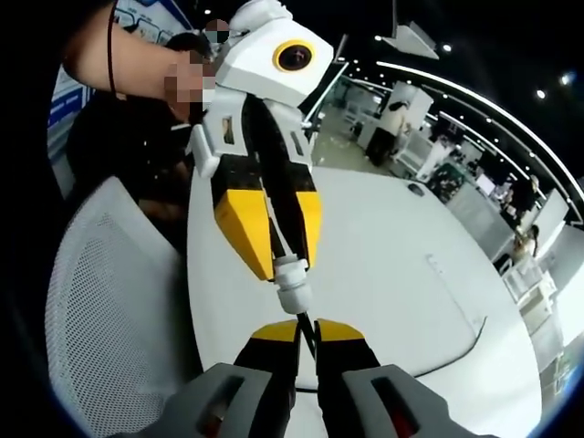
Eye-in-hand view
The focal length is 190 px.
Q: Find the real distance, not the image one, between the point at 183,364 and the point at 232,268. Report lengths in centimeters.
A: That's roughly 17.6 centimeters.
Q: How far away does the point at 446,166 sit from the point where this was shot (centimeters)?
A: 208.5 centimeters, roughly.
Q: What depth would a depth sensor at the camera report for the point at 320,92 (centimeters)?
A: I'd estimate 47.6 centimeters.
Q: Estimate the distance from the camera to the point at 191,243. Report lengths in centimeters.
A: Somewhere near 30.5 centimeters.
